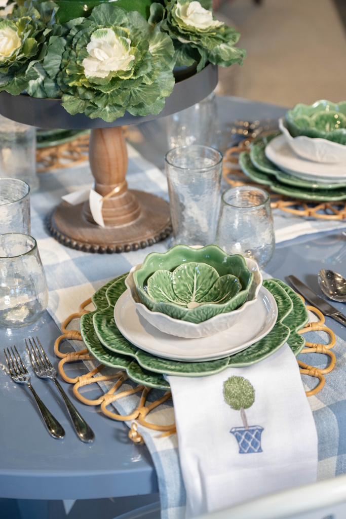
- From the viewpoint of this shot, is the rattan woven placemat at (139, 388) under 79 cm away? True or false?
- False.
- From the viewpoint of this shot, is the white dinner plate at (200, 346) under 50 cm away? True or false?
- False.
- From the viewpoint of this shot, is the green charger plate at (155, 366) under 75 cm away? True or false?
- False.
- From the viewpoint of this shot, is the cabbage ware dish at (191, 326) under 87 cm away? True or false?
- False.
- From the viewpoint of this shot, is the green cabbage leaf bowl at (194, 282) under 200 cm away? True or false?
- True.
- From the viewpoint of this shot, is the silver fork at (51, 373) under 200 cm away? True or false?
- True.
